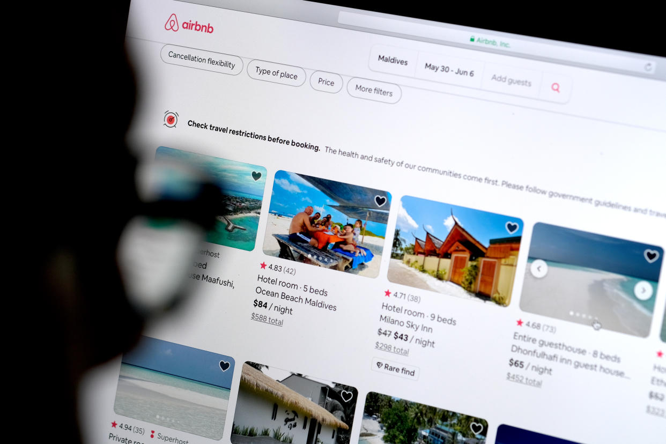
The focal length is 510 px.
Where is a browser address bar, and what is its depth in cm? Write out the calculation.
Location: (500, 43)
Opposite edges: (338, 16), (655, 66)
Size in the image = sqrt((655 - 338)**2 + (66 - 16)**2) = 321 px
Real size ~ 15.5 cm
Distance = focal length * real size / size in the image = 510 * 15.5 / 321 = 24.6 cm
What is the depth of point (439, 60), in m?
0.25
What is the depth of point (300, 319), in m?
0.26
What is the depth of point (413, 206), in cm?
25.0
